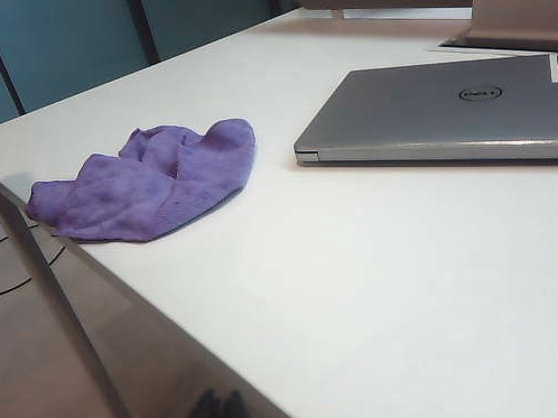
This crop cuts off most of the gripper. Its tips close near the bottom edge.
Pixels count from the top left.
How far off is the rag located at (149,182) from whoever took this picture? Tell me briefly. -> Approximately 482 mm.
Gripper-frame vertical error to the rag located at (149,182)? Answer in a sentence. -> The gripper should go 145 mm down.
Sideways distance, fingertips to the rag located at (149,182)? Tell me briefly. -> Looks like 114 mm to the left.
